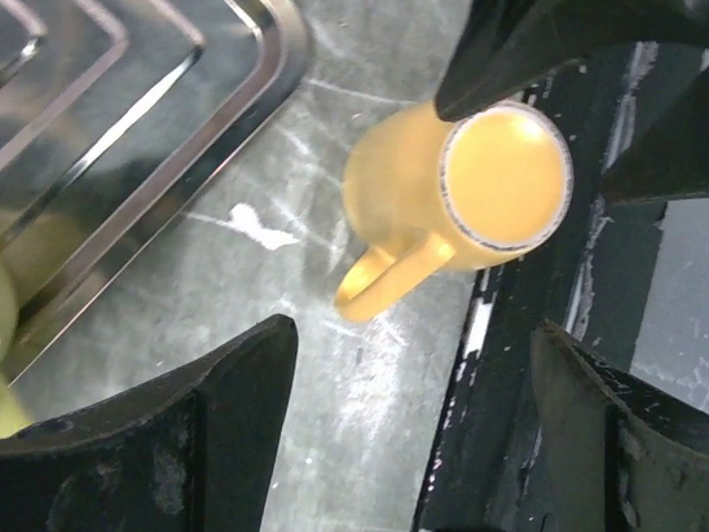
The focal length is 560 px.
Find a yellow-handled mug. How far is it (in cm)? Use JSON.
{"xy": [457, 190], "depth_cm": 19.8}
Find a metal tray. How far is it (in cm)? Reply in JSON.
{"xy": [95, 62], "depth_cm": 24.2}
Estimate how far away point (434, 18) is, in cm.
29.8
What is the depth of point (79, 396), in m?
0.251
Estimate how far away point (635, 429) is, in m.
0.076
